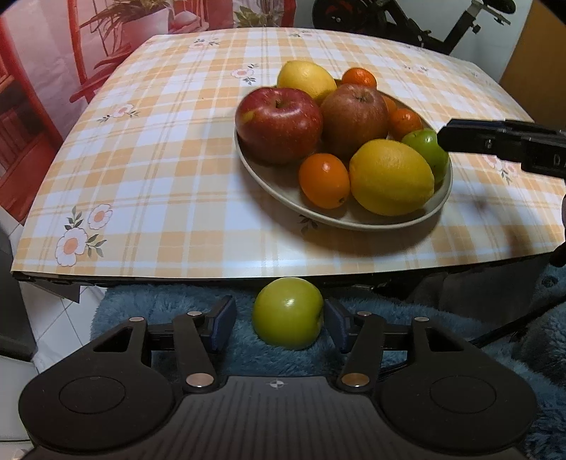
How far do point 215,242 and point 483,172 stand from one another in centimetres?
29.7

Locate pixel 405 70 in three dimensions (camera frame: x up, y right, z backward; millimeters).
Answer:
(292, 222, -348)

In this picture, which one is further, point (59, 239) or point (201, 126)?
point (201, 126)

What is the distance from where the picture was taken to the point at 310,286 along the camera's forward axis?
150mm

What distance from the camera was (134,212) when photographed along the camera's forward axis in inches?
7.64

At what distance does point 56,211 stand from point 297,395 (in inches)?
10.71

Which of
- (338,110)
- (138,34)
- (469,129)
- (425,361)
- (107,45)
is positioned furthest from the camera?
(138,34)

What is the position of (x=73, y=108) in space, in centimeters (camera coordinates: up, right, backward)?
(29.2, -45.3, -40.3)

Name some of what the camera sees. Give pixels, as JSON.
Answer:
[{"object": "blue fleece blanket", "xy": [142, 311]}]

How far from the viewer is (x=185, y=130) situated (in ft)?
0.796

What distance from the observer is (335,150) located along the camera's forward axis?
197 millimetres

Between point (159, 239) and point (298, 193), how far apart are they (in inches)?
4.26

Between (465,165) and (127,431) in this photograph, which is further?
(465,165)

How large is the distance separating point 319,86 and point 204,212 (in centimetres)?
14.7

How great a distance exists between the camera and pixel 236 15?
629 mm

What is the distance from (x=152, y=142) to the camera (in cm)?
23.5

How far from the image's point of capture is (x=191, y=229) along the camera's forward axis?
18.7 centimetres

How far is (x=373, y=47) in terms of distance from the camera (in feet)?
1.302
